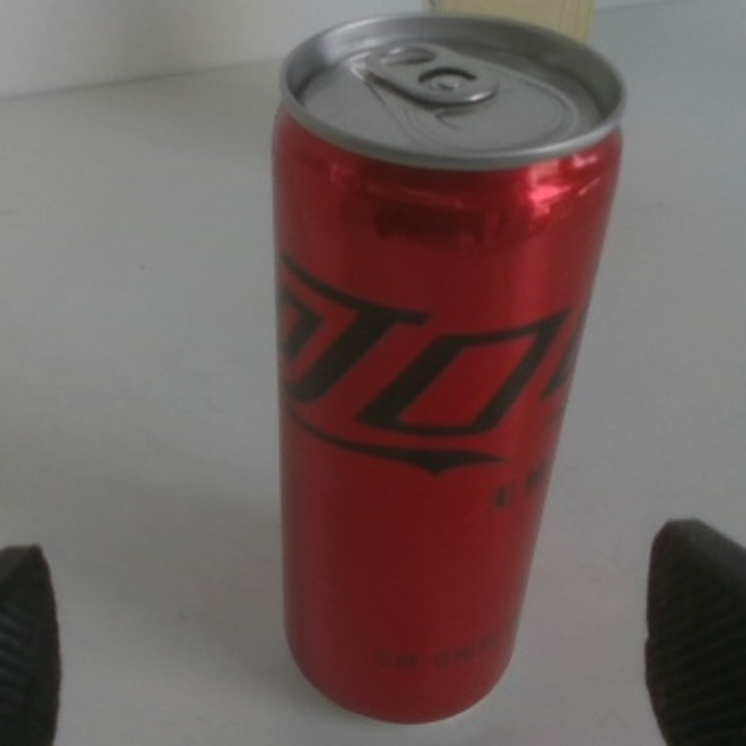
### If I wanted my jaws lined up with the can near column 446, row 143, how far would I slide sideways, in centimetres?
1.2 centimetres to the right.

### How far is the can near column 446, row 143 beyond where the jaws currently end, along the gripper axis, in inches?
1.3 inches.

